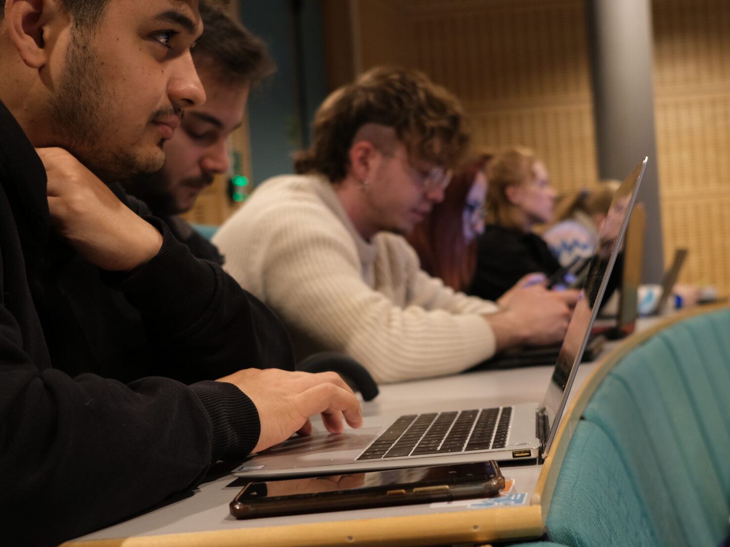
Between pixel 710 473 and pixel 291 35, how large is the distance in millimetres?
4434

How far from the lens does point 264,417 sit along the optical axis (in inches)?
41.0

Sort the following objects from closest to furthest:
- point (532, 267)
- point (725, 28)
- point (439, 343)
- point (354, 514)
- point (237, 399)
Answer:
1. point (354, 514)
2. point (237, 399)
3. point (439, 343)
4. point (532, 267)
5. point (725, 28)

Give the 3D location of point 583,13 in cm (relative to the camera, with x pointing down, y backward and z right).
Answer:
(-202, -762, 169)

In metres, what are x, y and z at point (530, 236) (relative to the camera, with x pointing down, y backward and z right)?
(-0.17, -4.49, 0.76)

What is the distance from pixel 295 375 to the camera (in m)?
1.14

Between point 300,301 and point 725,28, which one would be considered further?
point 725,28

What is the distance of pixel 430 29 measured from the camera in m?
7.70

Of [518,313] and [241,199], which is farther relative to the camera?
[241,199]

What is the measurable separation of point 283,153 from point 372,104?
3.44 meters

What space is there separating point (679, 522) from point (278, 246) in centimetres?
95

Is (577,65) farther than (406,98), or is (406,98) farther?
(577,65)

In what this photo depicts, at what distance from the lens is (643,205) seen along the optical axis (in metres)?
5.19

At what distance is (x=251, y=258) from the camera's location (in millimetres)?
2060

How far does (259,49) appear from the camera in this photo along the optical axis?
2.01 m

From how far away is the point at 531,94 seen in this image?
7.65m

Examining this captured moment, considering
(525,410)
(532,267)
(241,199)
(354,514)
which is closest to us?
(354,514)

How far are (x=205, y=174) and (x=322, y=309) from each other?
410mm

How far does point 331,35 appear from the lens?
21.0ft

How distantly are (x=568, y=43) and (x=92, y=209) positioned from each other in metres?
7.00

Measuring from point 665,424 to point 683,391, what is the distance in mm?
373

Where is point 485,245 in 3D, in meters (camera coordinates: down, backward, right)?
(-0.12, -4.16, 0.51)

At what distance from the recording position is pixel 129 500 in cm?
82
